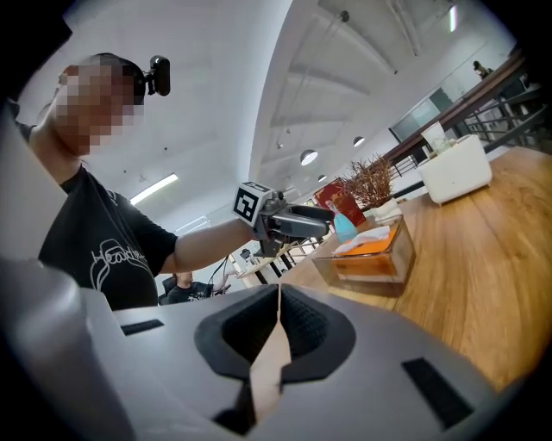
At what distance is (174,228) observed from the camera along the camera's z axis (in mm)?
3025

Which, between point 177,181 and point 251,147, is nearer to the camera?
point 251,147

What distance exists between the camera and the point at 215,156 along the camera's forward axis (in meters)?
3.114

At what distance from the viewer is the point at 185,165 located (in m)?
2.790

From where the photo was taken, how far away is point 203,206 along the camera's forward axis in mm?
3431

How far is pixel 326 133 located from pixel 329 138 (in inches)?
15.41

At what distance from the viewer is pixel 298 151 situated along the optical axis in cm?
477.3

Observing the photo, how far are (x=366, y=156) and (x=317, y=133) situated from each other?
2.700 meters

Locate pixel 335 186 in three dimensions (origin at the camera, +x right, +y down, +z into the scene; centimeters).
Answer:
(31.7, -17.9, 65.2)

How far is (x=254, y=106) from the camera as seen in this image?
47.52 inches

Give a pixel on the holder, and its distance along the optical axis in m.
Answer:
(370, 254), 0.196 m

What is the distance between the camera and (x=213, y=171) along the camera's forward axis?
11.381 feet

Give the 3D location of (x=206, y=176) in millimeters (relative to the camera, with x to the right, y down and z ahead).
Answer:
(-2036, -1269, 3416)

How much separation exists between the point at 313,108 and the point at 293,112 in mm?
801

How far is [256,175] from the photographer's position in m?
2.561

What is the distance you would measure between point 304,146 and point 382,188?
5159 mm

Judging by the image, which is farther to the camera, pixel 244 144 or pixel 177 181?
pixel 177 181

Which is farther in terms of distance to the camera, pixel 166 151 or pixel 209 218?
pixel 209 218
